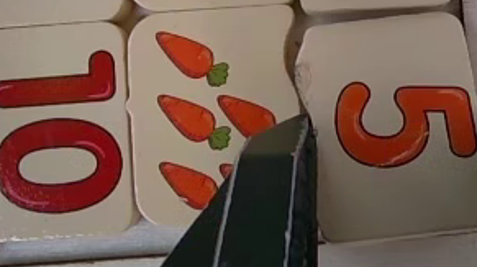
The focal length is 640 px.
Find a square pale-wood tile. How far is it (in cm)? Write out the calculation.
Pixel: (45, 89)
Opposite edges: (39, 28), (53, 235)
Span in pixels = √((53 - 39)² + (235 - 28)²) = 207 px
Physical span ≈ 3.5 cm
Distance = focal length · physical span / span in pixels = 640 · 3.5 / 207 = 10.8 cm
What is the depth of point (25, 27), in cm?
10.7
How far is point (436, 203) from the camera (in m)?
0.098
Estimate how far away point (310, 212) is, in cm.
8.6
